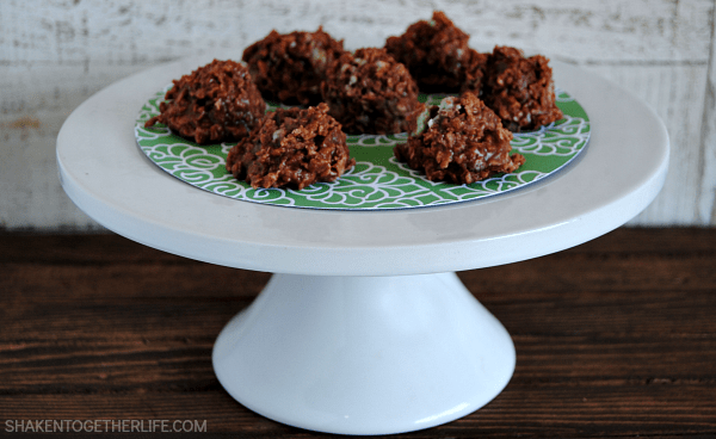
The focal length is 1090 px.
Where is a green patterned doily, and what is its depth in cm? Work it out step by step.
Location: (368, 169)
Opposite edges: (149, 159), (582, 148)
Span in the image = √((582 − 149)² + (159 − 148)²) = 433 px
True span ≈ 17.3 cm
Depth = focal length × true span ÷ span in the image = 1090 × 17.3 ÷ 433 = 43.5 cm
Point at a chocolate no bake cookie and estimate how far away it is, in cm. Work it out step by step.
Location: (461, 143)
Opposite edges: (394, 148), (511, 138)
Span in the image = √((511 − 394)² + (148 − 138)²) = 117 px
True span ≈ 4.6 cm
Depth = focal length × true span ÷ span in the image = 1090 × 4.6 ÷ 117 = 42.9 cm
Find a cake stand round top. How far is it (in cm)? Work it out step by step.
Location: (344, 232)
Opposite edges: (72, 198), (654, 193)
Span in the image = √((654 − 72)² + (198 − 193)²) = 582 px
True span ≈ 21.5 cm
Depth = focal length × true span ÷ span in the image = 1090 × 21.5 ÷ 582 = 40.3 cm
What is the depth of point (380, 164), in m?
0.45
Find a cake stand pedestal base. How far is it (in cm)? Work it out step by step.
Location: (365, 352)
Opposite edges: (213, 354), (513, 352)
Span in the image = √((513 − 213)² + (354 − 352)²) = 300 px
True span ≈ 13.7 cm
Depth = focal length × true span ÷ span in the image = 1090 × 13.7 ÷ 300 = 49.8 cm
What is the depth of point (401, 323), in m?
0.50
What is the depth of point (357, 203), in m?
0.41
